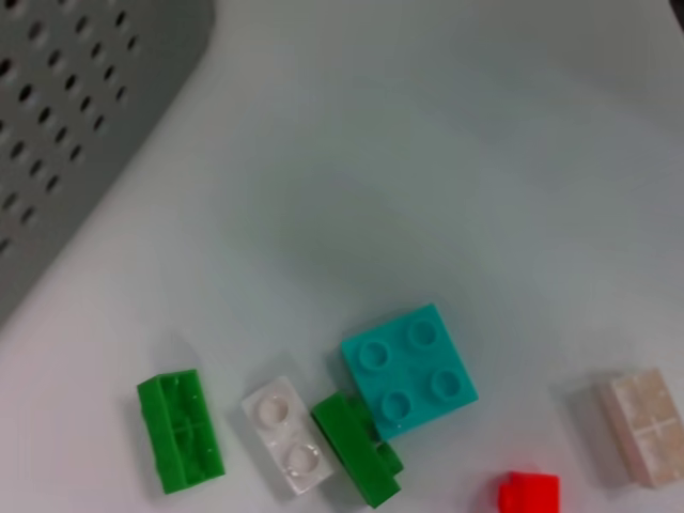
In a left-right mirrored copy of this photo, which side shows the green block at pixel (172, 398), left or right? Format: JSON

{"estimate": "right"}

Suppose a detector swapped the horizontal pixel positions of the small red block at pixel (526, 492) and the teal block at pixel (404, 363), with x growing rightward. Would the x-value it gives the teal block at pixel (404, 363) be too large or too small? Format: JSON

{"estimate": "too large"}

With x increasing to the right across the image, is the x-coordinate of the small red block at pixel (526, 492) greater than that of the teal block at pixel (404, 363)? Format: JSON

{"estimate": "yes"}

